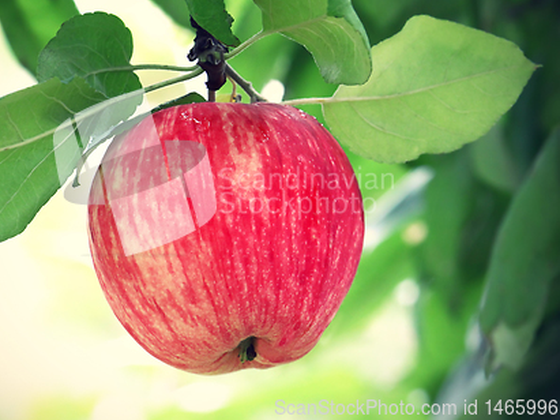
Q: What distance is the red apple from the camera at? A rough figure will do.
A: It's about 23cm away.
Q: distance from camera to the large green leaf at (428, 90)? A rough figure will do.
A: Depth: 27cm.
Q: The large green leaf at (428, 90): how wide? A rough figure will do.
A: My estimate is 4cm.
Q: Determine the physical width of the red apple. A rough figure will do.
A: Around 8cm, I'd say.
